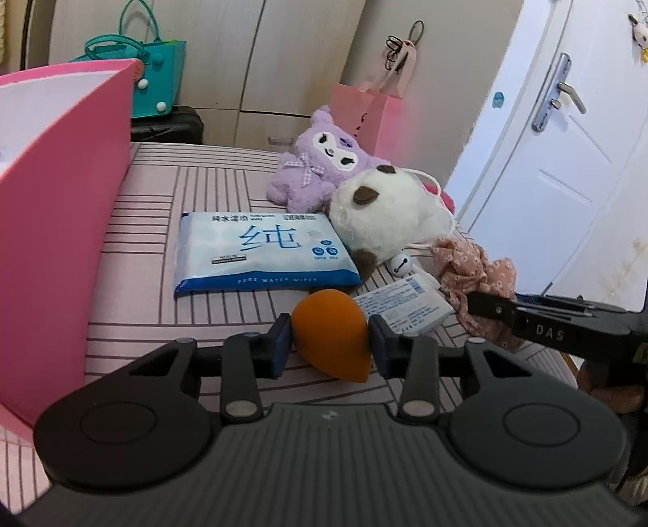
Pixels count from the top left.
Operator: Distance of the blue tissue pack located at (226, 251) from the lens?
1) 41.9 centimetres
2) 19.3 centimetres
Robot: 2)
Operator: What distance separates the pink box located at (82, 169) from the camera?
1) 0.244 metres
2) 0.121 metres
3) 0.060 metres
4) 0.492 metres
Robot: 2)
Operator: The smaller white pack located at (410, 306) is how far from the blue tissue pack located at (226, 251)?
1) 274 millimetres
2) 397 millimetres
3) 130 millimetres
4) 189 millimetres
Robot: 3)
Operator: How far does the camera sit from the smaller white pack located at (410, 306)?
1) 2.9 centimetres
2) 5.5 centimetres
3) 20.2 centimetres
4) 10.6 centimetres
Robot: 3)
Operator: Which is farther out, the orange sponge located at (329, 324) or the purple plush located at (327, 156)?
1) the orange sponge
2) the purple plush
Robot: 2)
